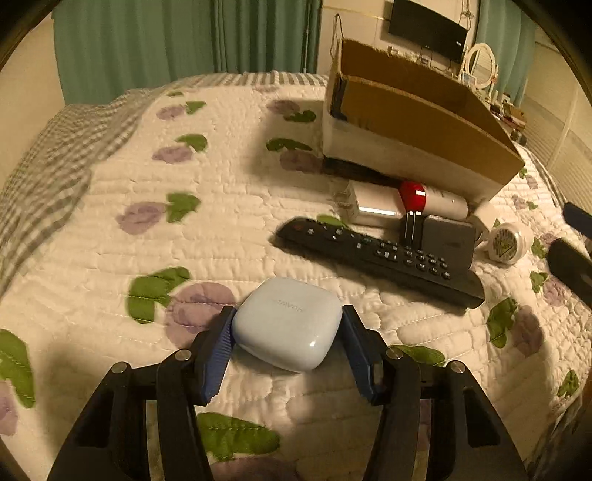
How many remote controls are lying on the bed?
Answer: One remote control
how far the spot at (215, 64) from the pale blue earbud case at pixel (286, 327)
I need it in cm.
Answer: ~227.3 centimetres
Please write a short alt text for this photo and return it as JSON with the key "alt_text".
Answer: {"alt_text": "Black gripper fingers around a pale rounded case on a quilted floral bedspread, with a remote control and a cardboard box nearby."}
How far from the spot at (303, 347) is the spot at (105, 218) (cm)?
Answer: ~18.0 centimetres
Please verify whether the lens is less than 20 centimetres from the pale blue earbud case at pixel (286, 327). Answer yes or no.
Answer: yes
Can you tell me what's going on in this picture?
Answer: A black two-fingered gripper is positioned around a small, pale rounded case on a floral quilt, with a black remote, an open cardboard box and a few other small items behind it.
